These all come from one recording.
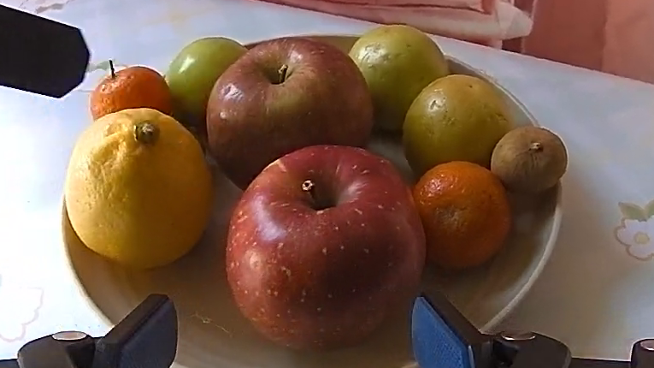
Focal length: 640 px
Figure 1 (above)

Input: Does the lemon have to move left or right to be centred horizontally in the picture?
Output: right
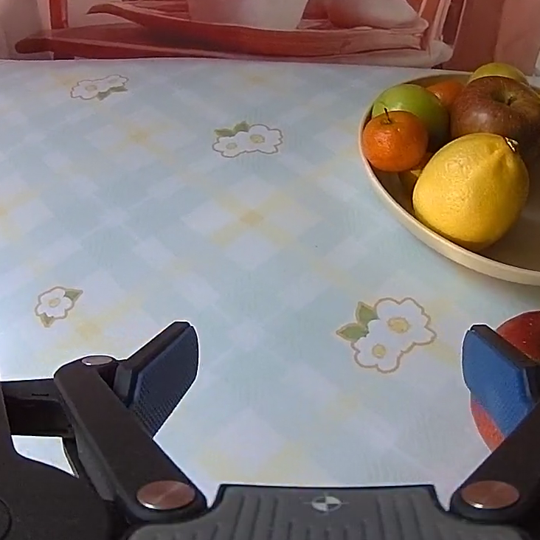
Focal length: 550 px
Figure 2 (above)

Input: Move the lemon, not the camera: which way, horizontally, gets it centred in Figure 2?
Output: left
